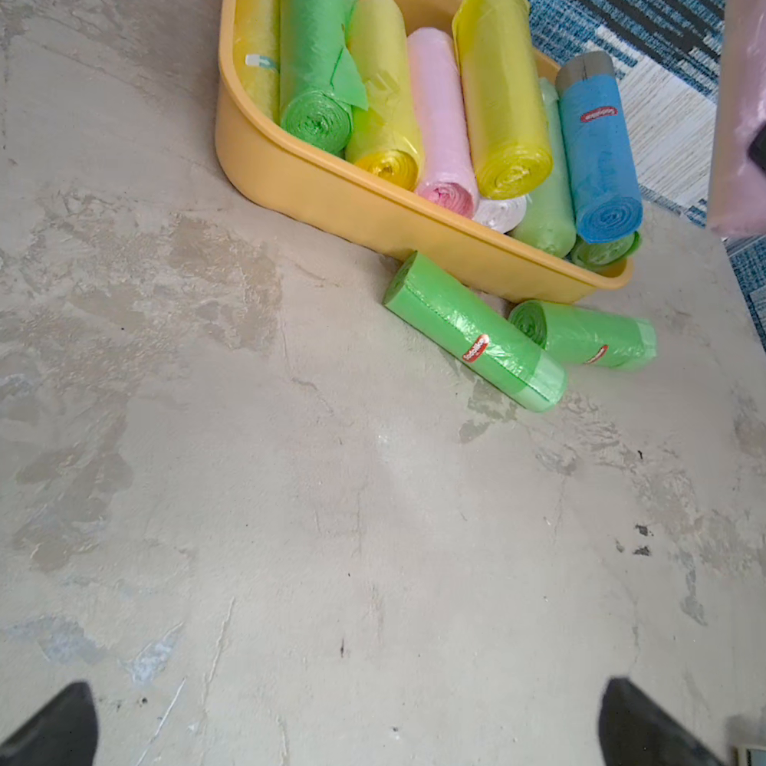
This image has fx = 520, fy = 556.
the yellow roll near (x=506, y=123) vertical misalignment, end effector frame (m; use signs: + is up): 0.09
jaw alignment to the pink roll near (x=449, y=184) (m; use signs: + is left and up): -0.06, 0.06
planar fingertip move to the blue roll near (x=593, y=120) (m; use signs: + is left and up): -0.18, 0.09
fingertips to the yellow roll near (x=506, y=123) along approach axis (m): 0.30
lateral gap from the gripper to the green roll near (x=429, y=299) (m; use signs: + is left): -0.05
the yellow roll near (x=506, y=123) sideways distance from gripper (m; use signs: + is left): -0.10
